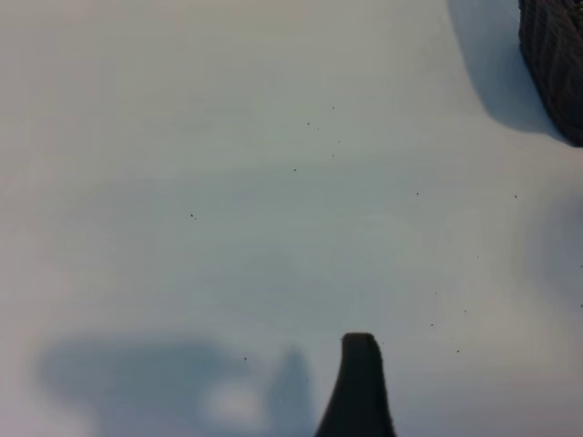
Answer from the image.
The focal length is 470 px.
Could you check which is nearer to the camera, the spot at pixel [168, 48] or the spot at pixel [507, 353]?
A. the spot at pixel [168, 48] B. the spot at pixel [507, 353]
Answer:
B
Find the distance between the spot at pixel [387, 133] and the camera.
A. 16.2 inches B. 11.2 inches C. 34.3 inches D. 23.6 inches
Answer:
A
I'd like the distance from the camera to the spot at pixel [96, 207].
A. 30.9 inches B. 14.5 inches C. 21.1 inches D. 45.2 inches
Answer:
B
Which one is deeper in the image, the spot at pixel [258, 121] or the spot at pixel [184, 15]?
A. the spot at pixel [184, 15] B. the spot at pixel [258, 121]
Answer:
A
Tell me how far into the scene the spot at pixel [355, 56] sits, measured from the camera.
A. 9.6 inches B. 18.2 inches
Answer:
B
